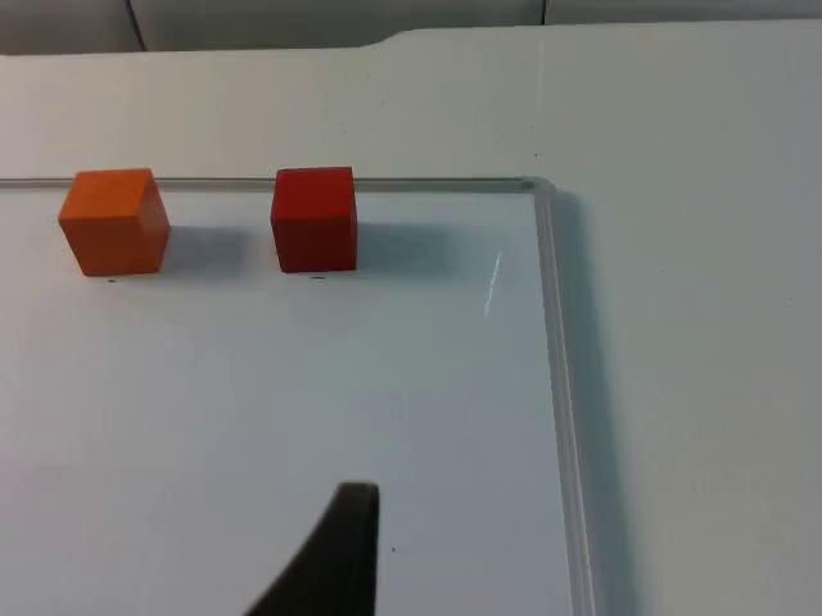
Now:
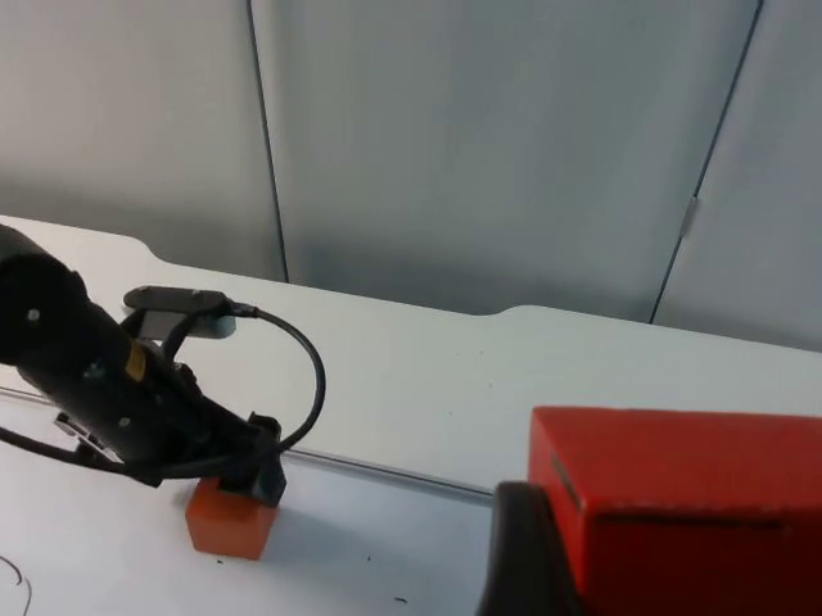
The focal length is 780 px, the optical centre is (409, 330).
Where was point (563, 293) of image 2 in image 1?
[448, 17]
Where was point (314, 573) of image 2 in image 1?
[219, 273]
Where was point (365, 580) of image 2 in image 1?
[276, 271]
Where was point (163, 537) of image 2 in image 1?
[45, 271]
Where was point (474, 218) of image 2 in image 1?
out of view
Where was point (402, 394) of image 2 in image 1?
[291, 120]
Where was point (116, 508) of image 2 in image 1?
out of view
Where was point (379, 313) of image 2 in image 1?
[254, 59]
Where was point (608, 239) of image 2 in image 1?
out of view
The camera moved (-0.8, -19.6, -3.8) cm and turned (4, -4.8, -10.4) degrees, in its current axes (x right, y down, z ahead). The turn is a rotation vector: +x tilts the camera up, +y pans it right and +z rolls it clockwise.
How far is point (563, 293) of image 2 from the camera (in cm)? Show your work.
Match in image 1: (448, 17)
Lens distortion: small
With the camera's turn undone = (448, 17) rotated by (-4, 4.8, 10.4) degrees = (562, 93)
Parallax in y = 93 − 293 = -200 px
Pixels from centre = 93 − 330 = -237 px
Depth = (focal length × move down − pixels from centre × move ahead) / parallax = (780 × (-19.6) − (-237) × (-3.8)) / (-200) = (-15288 − 900.6) / (-200) = -16188.6 / (-200) = 80.9 cm
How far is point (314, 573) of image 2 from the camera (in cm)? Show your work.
Match in image 1: (219, 273)
Lens distortion: small
With the camera's turn undone = (219, 273) rotated by (-4, 4.8, 10.4) degrees = (295, 301)
Parallax in y = 301 − 573 = -272 px
Pixels from centre = 301 − 330 = -29 px
Depth = (focal length × move down − pixels from centre × move ahead) / parallax = (780 × (-19.6) − (-29) × (-3.8)) / (-272) = (-15288 − 110.2) / (-272) = -15398.2 / (-272) = 56.6 cm
